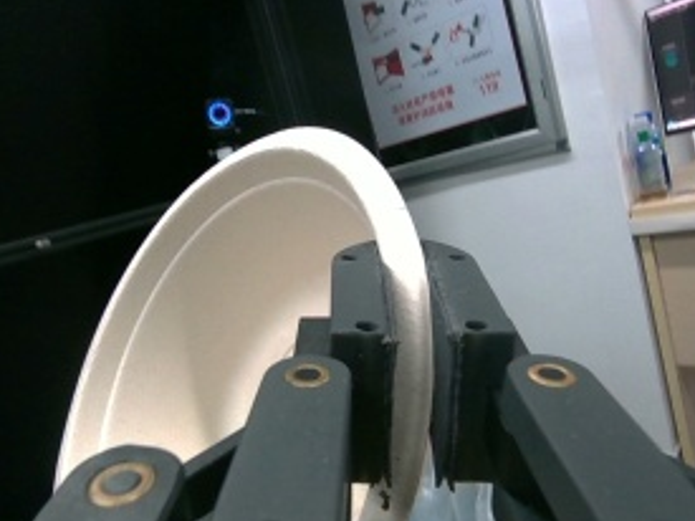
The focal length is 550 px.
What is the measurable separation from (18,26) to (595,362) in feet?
5.175

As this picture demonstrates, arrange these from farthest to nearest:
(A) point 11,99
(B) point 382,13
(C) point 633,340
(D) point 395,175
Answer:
(D) point 395,175
(B) point 382,13
(C) point 633,340
(A) point 11,99

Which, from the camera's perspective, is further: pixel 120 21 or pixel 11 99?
pixel 120 21

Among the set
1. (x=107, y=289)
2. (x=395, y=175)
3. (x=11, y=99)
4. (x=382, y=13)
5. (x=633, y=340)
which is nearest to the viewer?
(x=11, y=99)

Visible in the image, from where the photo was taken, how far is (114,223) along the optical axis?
120.2 cm

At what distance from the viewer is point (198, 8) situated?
1387 mm

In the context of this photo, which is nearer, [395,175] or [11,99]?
[11,99]

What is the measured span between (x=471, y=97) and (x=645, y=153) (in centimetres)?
44.9

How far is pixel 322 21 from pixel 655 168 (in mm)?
925

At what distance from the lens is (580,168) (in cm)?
134.7

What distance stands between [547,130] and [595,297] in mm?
451

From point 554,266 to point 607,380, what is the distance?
341mm

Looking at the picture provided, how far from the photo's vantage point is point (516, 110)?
1380 mm

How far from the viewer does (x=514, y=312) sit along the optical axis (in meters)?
1.590

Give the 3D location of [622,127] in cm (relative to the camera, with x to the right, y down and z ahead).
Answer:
(67.4, -32.5, 132.7)

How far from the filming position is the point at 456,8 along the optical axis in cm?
139.0

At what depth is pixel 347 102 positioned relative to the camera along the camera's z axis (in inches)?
58.82

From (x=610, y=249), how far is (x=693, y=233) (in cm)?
18.6

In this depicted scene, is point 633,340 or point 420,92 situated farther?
point 420,92

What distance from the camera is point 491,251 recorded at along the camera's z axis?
1.573 meters

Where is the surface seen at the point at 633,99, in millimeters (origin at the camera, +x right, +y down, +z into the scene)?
(734, -413, 1391)

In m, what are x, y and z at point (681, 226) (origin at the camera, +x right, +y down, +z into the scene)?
(0.757, -0.078, 1.232)

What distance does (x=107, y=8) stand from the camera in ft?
4.016
